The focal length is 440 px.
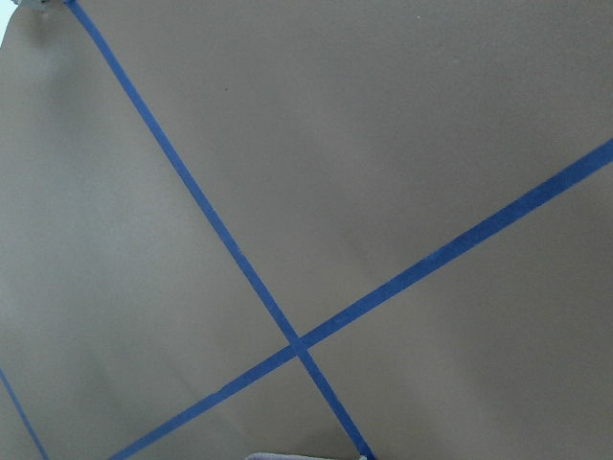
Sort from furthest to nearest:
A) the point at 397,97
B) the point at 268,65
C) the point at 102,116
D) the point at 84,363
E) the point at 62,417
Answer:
the point at 62,417
the point at 84,363
the point at 102,116
the point at 268,65
the point at 397,97

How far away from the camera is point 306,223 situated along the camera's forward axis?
1.037 feet

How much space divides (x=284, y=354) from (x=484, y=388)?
143 millimetres

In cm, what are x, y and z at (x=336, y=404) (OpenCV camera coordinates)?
(2.2, 13.0, 32.6)

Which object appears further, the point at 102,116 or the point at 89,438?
the point at 89,438

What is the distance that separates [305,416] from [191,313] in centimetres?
12.7

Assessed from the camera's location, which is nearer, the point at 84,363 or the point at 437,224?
the point at 437,224

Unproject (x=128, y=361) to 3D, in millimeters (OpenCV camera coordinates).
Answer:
(-171, 128, 424)

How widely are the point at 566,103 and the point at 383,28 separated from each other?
4.48 inches

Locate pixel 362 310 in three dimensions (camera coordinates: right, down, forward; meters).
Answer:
(0.039, 0.057, 0.306)

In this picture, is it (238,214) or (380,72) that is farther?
(238,214)

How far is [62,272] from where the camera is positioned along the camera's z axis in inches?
17.69

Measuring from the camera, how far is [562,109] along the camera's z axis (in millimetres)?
237

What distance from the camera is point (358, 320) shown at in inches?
12.15

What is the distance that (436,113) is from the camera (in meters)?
0.27

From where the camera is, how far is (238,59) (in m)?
0.32

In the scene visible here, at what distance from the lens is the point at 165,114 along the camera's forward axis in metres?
0.36

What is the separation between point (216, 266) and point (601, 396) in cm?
27.1

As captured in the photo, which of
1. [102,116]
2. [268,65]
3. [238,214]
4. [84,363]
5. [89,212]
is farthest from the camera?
[84,363]

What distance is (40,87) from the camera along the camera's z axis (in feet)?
1.39

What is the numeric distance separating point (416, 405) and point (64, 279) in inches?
14.20

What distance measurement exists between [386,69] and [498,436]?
240 millimetres

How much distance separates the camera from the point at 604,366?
0.25 metres
